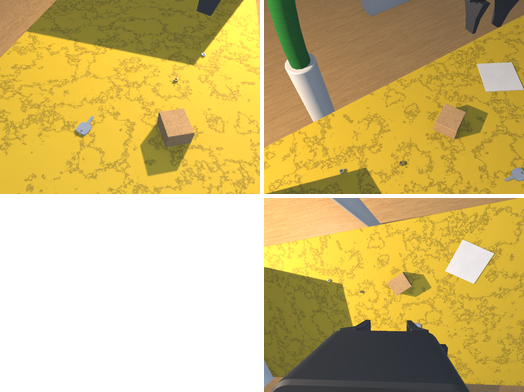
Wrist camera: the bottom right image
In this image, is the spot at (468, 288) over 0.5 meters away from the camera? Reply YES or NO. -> NO
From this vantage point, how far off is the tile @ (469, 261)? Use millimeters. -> Its depth is about 378 millimeters.
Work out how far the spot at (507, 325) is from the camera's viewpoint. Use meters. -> Approximately 0.421 meters.
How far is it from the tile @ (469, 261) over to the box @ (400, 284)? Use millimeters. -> They're about 230 millimeters apart.
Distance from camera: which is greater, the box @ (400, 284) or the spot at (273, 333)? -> The spot at (273, 333) is more distant.
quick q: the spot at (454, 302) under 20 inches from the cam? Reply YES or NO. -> YES
